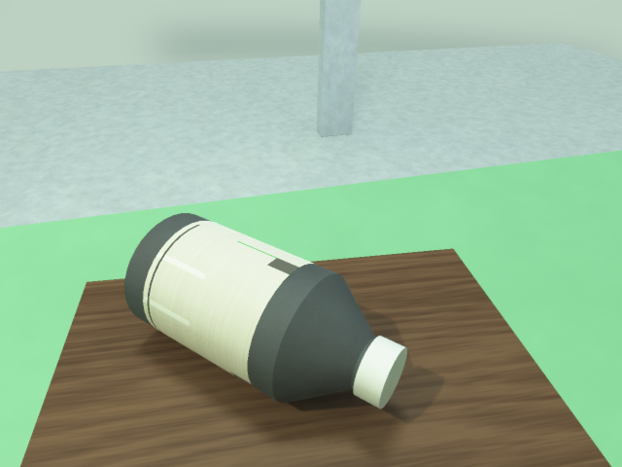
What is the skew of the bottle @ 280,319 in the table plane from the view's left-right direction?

Approx. 33°.

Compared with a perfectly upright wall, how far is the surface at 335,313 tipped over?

Approx. 53°.

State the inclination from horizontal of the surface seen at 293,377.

Approx. 83°.

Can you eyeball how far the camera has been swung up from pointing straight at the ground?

Approx. 56°.

